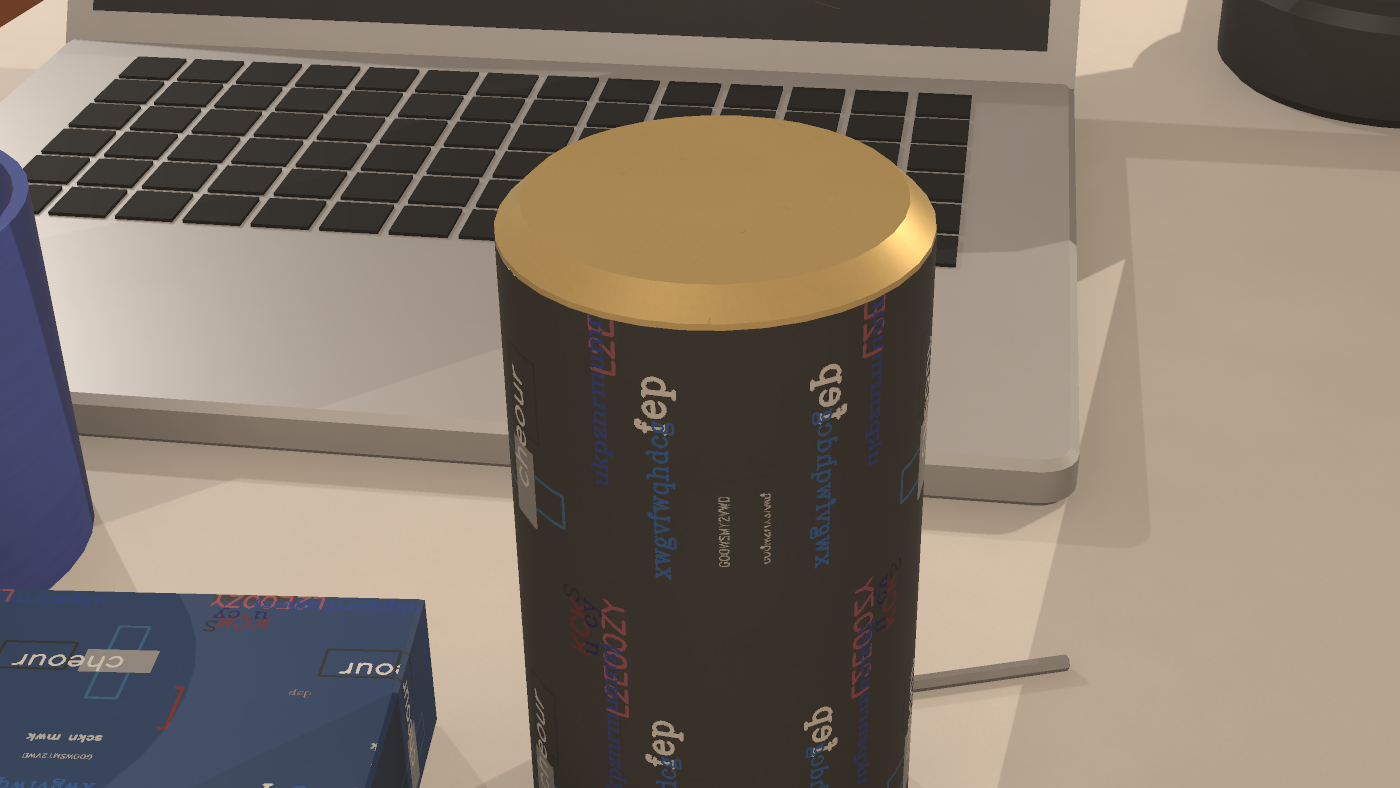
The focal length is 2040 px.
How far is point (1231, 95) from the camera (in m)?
0.64
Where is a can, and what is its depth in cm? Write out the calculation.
Location: (717, 453)
Edge pixels: (510, 451), (925, 451)
Size in the image = 925 - 510 = 415 px
Real size: about 6.3 cm
Depth = focal length * real size / size in the image = 2040 * 6.3 / 415 = 31.0 cm
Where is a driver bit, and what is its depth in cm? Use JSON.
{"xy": [990, 673], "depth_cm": 39.4}
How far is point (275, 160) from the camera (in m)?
0.58
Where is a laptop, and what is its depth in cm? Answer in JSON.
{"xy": [389, 145], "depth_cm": 58.5}
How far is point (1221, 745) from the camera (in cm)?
37.9
